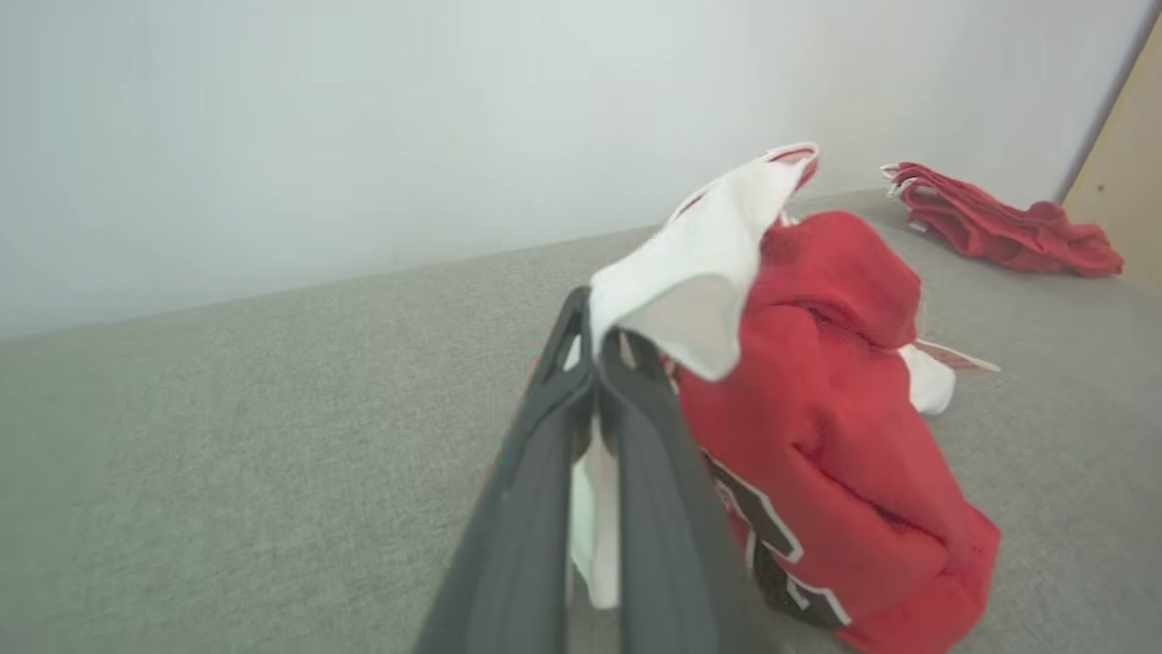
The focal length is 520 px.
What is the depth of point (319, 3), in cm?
38.4
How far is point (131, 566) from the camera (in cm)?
16.7
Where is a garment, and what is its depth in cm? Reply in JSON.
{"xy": [1032, 241], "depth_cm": 39.2}
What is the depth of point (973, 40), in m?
0.734
